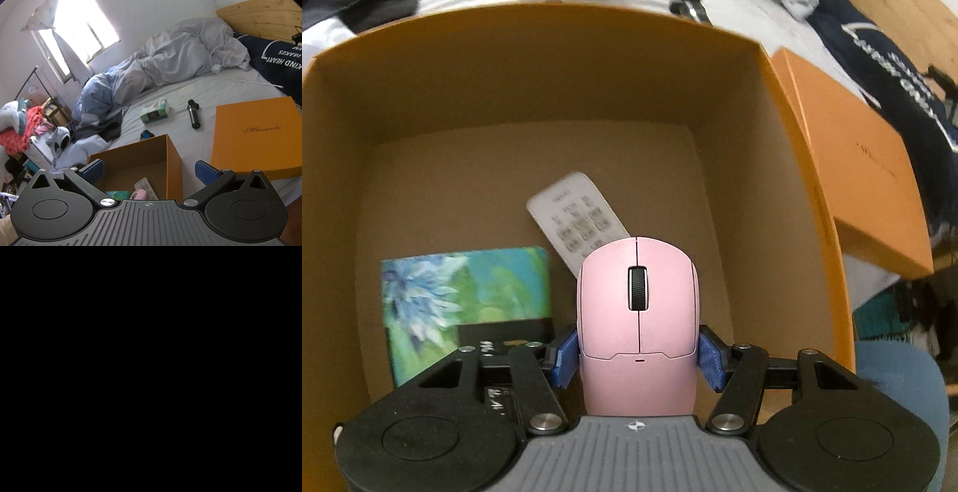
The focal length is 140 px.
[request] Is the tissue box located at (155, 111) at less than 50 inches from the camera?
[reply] yep
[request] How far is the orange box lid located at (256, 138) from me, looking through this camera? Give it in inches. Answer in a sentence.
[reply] The orange box lid located at (256, 138) lies at roughly 10.6 inches from the camera.
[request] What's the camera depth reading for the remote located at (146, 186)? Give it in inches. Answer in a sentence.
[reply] From where the picture was taken, the remote located at (146, 186) is about 14.7 inches away.
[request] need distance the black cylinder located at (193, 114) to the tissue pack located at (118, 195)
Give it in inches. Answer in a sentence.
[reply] The distance separating the black cylinder located at (193, 114) and the tissue pack located at (118, 195) is roughly 14.7 inches.
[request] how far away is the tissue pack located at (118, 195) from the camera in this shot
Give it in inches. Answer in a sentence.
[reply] From where the picture was taken, the tissue pack located at (118, 195) is about 13.9 inches away.
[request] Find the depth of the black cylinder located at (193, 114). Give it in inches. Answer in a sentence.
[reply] The black cylinder located at (193, 114) appears at a camera distance of 20.0 inches.
